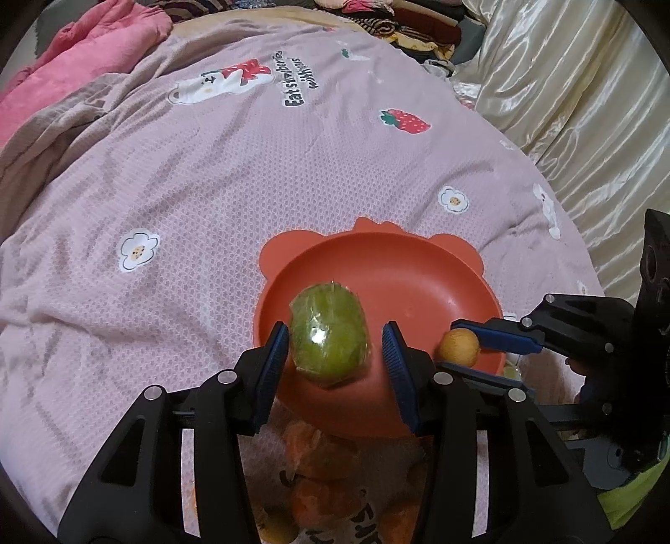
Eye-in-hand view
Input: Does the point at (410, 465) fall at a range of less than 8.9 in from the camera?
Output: yes
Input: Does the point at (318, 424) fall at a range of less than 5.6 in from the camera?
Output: yes
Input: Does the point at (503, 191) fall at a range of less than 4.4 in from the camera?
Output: no
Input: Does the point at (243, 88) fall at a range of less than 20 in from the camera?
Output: yes
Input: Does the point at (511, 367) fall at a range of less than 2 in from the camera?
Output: no
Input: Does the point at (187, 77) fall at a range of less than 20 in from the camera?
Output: yes
